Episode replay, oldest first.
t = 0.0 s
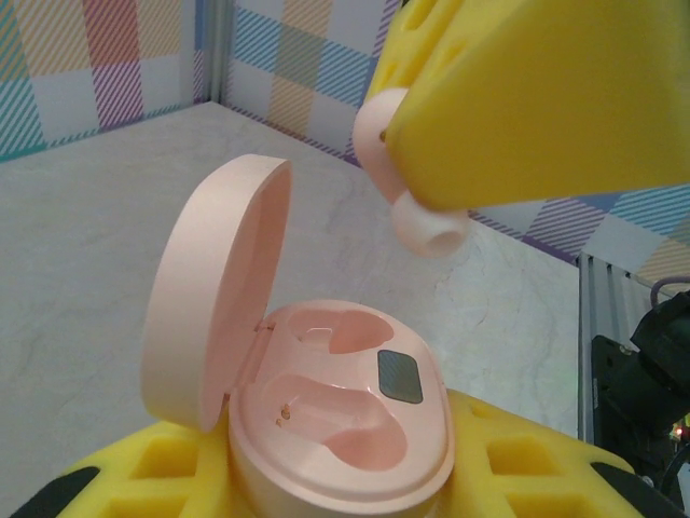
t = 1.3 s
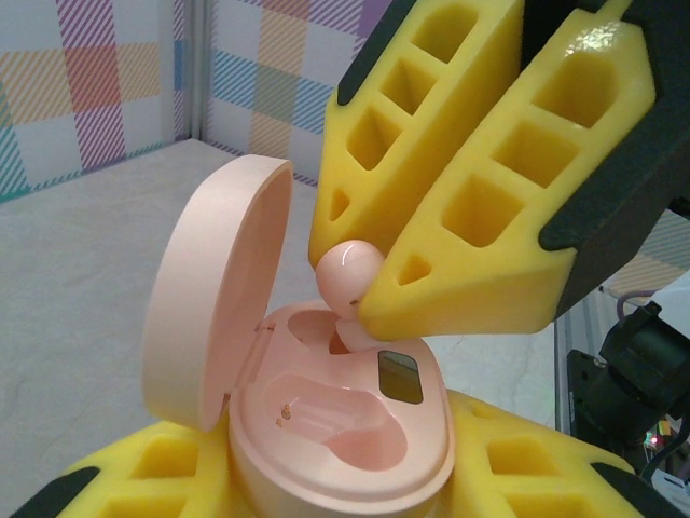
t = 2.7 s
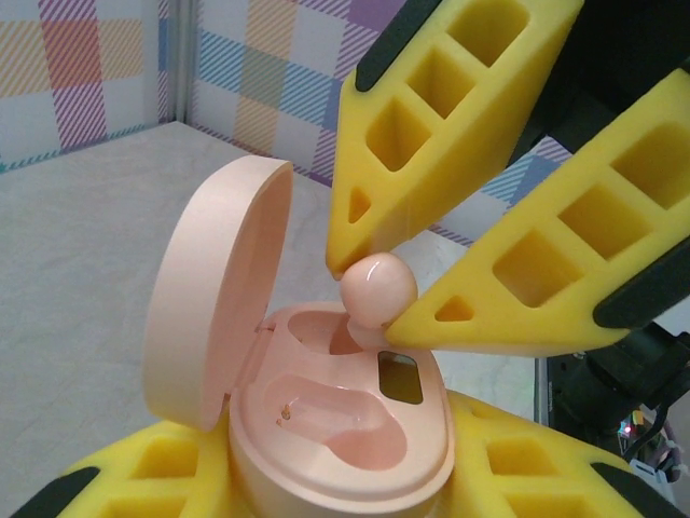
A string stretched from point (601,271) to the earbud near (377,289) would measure 3.5 centimeters.
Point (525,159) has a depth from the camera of 66.1 centimeters.
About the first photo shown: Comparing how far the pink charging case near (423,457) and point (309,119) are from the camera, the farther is point (309,119).
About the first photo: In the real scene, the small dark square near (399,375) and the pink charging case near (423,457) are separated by 1.9 centimeters, point to point.
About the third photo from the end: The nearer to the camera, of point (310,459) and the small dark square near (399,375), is point (310,459).
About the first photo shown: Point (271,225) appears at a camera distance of 9.4 centimeters.
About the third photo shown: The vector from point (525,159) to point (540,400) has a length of 37.7 centimeters.
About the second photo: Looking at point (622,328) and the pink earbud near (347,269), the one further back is point (622,328).
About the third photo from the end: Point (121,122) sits 68.3 centimeters from the camera.
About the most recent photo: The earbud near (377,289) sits 7.5 centimeters from the camera.
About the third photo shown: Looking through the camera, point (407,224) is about 9.0 centimeters away.
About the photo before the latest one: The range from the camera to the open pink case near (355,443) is 7.0 centimeters.
